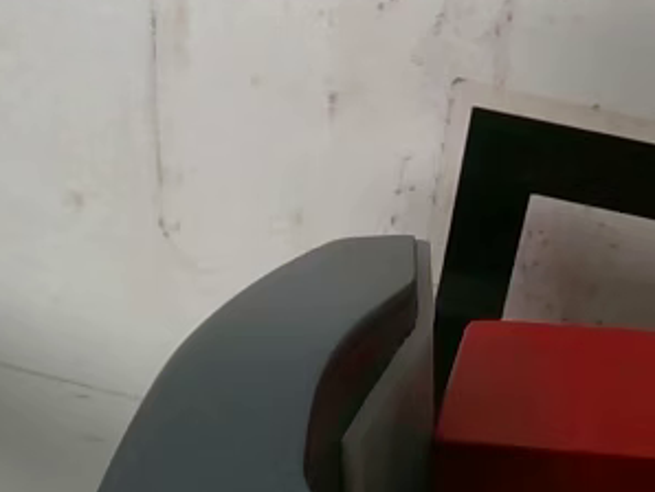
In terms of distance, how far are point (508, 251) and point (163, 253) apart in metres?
0.10

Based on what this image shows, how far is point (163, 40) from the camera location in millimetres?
218

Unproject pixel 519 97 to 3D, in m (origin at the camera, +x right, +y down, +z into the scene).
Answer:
(0.045, -0.034, 0.201)

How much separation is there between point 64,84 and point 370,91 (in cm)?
7.9

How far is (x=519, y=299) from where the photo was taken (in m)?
0.22

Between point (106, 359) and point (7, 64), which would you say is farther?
point (106, 359)

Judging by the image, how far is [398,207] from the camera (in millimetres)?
220

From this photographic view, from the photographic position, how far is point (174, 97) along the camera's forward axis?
0.22m

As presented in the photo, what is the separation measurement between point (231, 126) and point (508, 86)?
69 millimetres

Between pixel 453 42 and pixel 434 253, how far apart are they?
53 millimetres

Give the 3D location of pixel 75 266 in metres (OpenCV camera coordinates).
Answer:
(-0.071, 0.007, 0.253)

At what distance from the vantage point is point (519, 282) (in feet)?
0.72

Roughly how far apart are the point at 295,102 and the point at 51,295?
99mm

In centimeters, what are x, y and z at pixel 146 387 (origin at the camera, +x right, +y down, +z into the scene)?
(-5.5, 4.4, 26.6)

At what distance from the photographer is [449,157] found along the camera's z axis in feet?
0.69

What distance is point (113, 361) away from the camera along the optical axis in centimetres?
26.5

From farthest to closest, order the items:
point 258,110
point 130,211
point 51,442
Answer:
1. point 51,442
2. point 130,211
3. point 258,110

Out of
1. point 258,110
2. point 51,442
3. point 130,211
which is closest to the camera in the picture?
point 258,110

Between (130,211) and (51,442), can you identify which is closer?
(130,211)

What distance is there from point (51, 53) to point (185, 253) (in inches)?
2.35

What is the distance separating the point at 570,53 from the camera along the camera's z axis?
193 mm

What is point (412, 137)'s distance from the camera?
0.21m
